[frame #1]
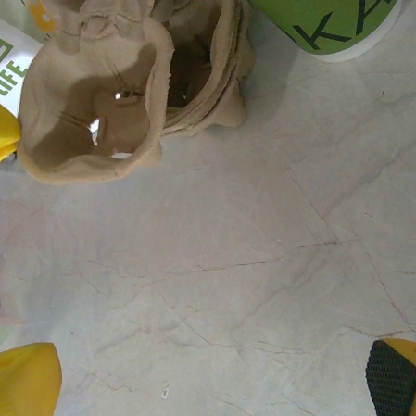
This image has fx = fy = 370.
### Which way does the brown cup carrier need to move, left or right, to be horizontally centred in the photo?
right

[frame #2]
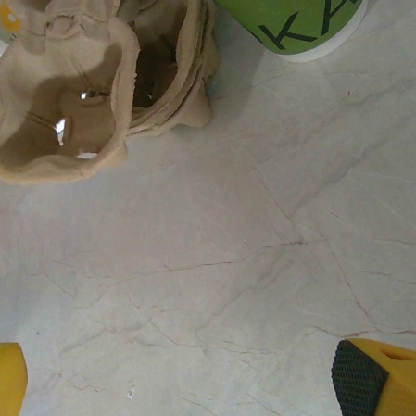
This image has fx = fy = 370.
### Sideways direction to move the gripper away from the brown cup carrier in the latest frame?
right

